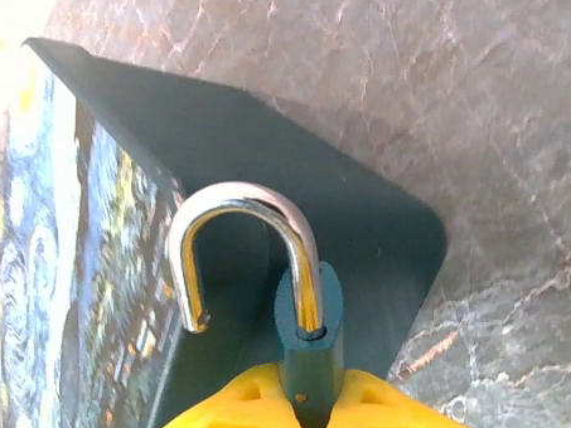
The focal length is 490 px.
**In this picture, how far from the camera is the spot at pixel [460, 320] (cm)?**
12.2 cm

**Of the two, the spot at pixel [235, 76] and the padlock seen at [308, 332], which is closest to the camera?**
The padlock seen at [308, 332]

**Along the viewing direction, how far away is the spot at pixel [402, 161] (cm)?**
13.7 cm

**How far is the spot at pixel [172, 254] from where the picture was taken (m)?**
0.071 m

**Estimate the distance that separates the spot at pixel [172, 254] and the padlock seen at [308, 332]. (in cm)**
2.3 cm

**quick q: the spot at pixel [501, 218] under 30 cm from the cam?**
Yes

